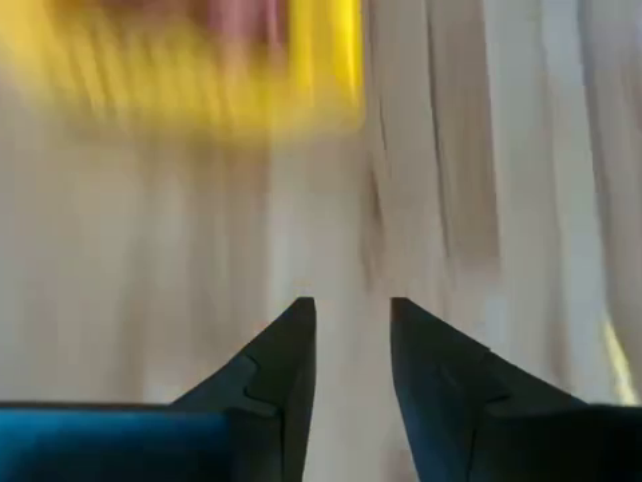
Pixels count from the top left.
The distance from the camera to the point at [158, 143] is 0.17m.
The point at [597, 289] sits 0.27m from the camera.
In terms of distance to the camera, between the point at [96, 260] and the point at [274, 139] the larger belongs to the point at [274, 139].
